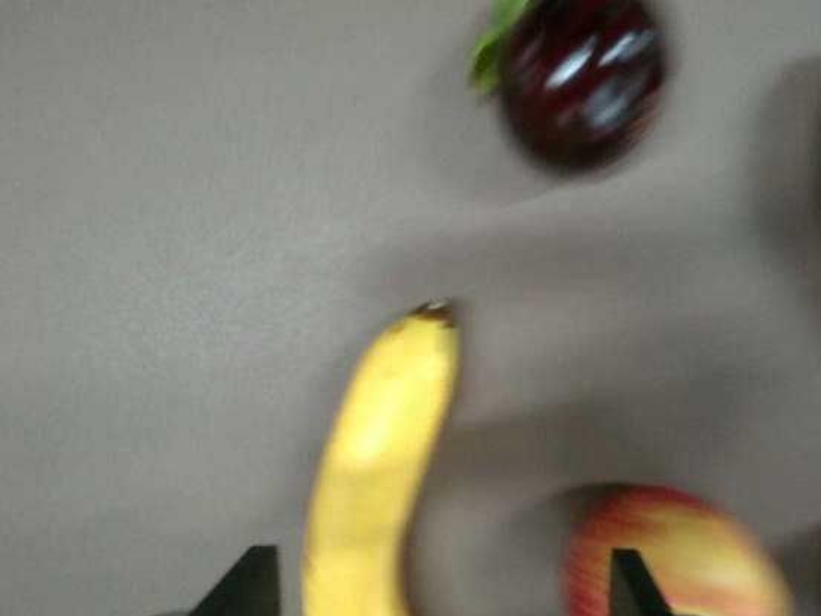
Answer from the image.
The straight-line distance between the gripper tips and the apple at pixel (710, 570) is 3.4 in.
